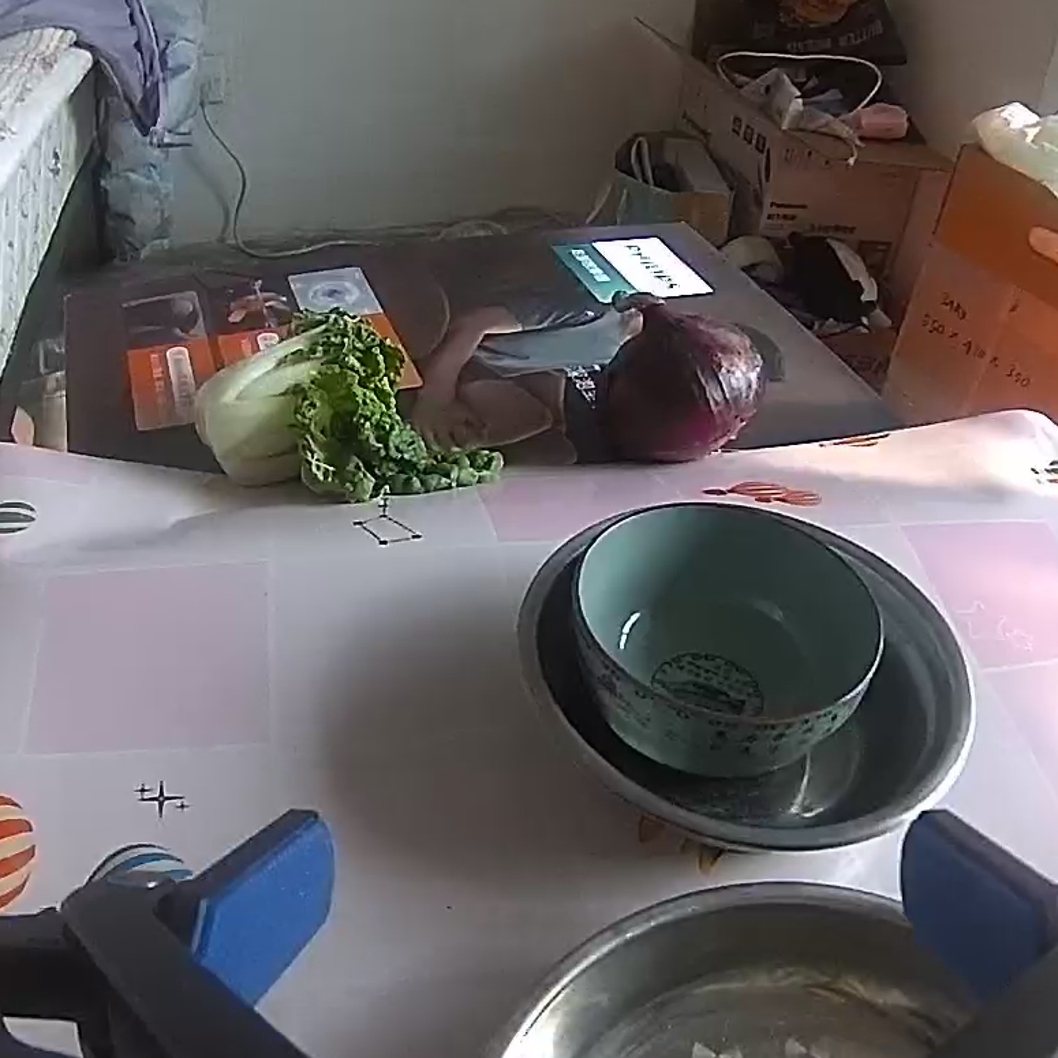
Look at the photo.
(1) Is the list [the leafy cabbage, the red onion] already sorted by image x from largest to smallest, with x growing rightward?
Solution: no
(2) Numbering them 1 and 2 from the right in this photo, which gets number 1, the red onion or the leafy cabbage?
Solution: the red onion
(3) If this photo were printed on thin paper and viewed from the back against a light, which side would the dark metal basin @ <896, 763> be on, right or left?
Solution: left
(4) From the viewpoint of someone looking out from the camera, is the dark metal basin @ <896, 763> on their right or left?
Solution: right
